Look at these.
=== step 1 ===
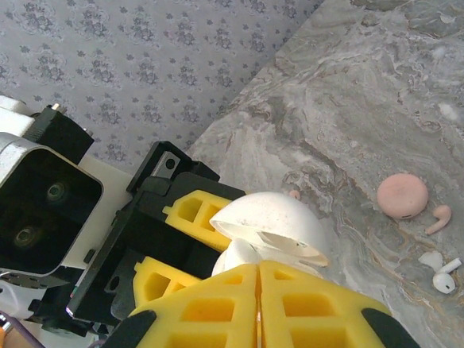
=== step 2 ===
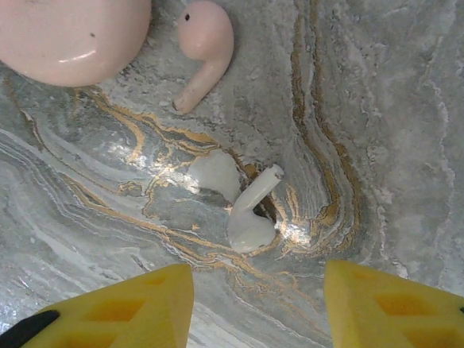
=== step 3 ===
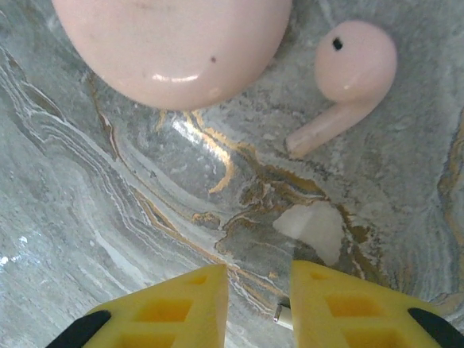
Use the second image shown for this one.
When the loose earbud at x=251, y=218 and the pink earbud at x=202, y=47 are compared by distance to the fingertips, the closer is the loose earbud.
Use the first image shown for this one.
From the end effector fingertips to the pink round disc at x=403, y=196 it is 10.4 inches.
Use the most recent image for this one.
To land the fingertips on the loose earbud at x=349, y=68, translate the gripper 0.6 inches right, 2.5 inches up and 0.4 inches back.
